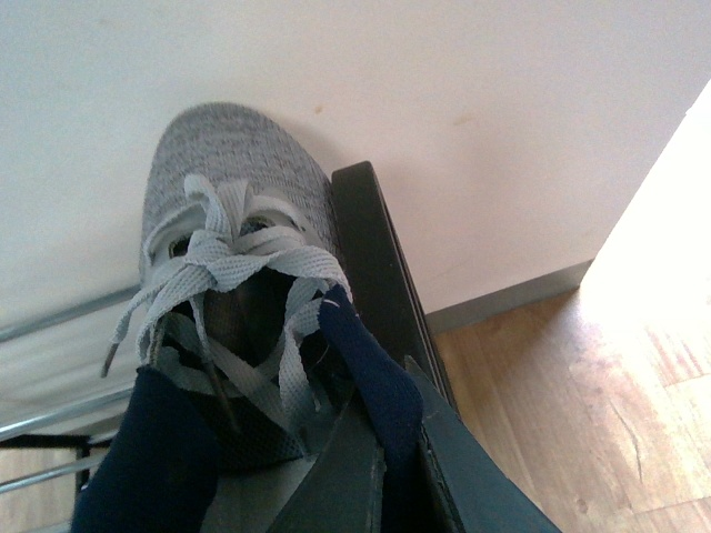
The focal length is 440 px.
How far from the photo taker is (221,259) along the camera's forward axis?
105 millimetres

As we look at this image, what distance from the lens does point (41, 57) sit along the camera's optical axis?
171mm

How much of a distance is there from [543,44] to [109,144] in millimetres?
228

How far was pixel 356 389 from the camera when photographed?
0.08m

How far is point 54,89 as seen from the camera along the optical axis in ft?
0.60

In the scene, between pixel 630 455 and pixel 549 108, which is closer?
pixel 549 108

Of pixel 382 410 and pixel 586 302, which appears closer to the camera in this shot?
pixel 382 410

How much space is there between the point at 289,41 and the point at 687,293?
0.75 meters

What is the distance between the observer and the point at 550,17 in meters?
0.22

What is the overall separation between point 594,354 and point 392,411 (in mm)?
721

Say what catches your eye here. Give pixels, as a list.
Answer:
- grey sneaker (239, 167)

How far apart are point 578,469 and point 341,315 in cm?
69.7

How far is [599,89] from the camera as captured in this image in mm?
278

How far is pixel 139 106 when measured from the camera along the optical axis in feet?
0.65

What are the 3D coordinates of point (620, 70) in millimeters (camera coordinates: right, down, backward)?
(163, -123, -269)

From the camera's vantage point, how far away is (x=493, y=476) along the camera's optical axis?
0.208ft

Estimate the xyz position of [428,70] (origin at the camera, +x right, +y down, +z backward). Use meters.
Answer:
(0.037, -0.104, -0.227)

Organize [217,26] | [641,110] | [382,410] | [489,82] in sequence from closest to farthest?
[382,410], [217,26], [489,82], [641,110]
